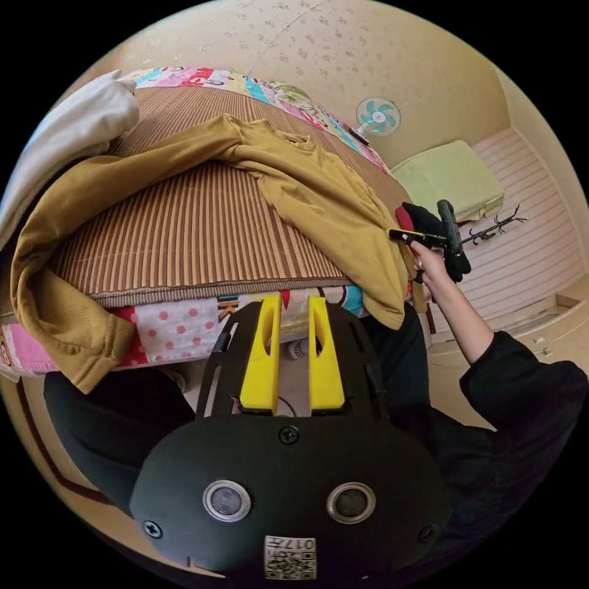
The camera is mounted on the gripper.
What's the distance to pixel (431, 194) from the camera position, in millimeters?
~1769 millimeters
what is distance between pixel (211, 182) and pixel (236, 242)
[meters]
~0.135 meters
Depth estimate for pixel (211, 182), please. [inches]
~9.4 inches
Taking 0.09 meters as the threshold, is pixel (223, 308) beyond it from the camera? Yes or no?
Yes
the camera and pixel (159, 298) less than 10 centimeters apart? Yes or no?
No
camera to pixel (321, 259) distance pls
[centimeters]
~31.3 centimeters
